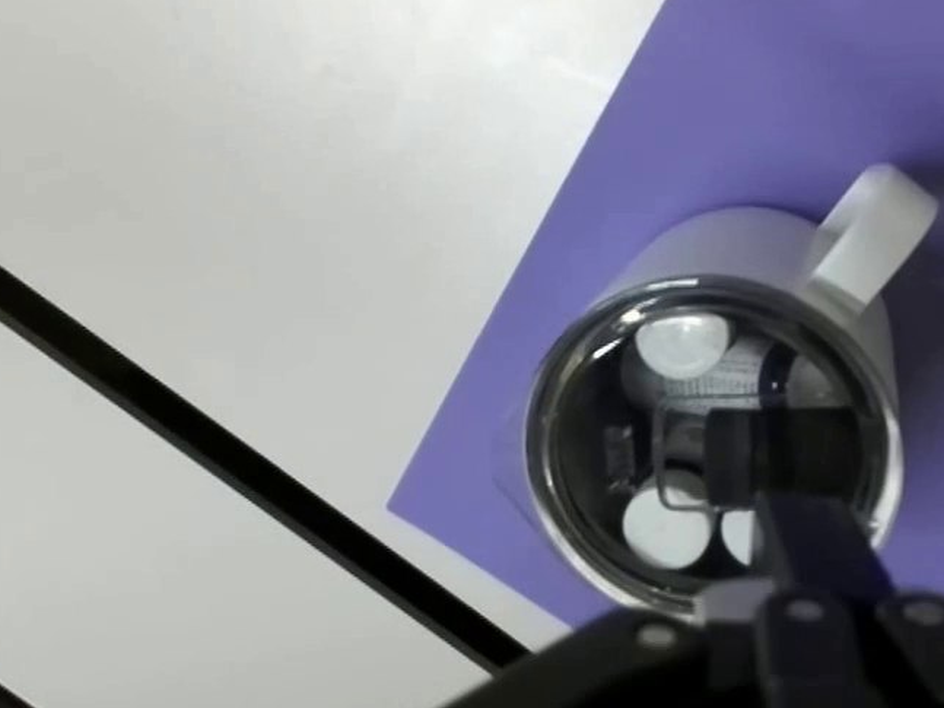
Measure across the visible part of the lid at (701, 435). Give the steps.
True span ≈ 8.4 cm
Edge pixels: (533, 500), (871, 371)
Span in the image = sqrt((871 - 533)^2 + (500 - 371)^2) = 362 px
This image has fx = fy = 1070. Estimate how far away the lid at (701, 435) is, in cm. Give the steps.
Distance from the camera = focal length * true span / span in the image = 1070 * 8.4 / 362 = 24.8 cm
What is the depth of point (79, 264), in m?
0.370
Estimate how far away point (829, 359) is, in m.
0.228
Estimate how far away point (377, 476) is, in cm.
37.7
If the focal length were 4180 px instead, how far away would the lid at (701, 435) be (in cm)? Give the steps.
Distance from the camera = focal length * true span / span in the image = 4180 * 8.4 / 362 = 97.0 cm
